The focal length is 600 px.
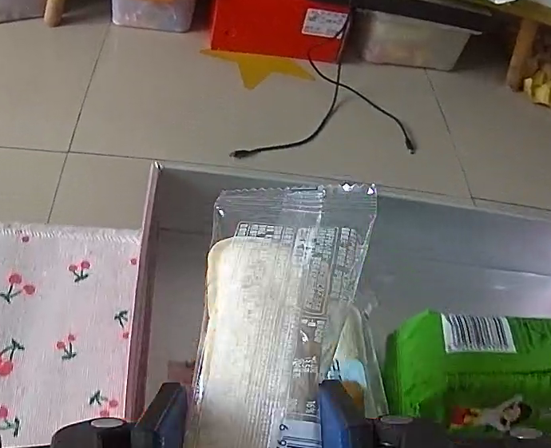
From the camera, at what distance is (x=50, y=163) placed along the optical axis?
75.7 centimetres

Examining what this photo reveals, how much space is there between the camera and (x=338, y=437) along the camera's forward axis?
11.2cm

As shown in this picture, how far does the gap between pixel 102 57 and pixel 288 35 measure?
0.306 metres

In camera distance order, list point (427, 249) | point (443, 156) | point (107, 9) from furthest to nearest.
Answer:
point (107, 9) → point (443, 156) → point (427, 249)

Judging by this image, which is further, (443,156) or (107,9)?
(107,9)

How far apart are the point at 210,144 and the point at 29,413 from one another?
64.0 cm

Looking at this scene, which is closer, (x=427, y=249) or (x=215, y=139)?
(x=427, y=249)

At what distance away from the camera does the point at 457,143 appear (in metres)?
0.941

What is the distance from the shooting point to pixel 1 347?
23.3 cm

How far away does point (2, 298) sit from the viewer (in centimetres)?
24.8

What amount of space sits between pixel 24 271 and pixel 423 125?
799 millimetres

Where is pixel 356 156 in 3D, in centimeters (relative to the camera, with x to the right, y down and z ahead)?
(11.9, -9.9, 86.6)

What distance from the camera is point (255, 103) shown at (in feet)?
2.956

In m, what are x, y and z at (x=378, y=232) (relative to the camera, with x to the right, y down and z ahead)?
(0.052, 0.004, 0.296)

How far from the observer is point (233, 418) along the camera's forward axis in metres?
0.139

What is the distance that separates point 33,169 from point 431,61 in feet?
2.348

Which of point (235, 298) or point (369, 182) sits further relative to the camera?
point (369, 182)

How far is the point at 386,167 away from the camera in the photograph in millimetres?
865

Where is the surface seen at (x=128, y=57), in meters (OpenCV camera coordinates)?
(-0.234, -0.271, 0.919)

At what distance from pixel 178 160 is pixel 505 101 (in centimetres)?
64.1

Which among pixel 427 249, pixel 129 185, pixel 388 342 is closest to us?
pixel 388 342

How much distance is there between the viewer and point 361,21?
99.8 centimetres

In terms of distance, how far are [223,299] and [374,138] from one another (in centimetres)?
77.8
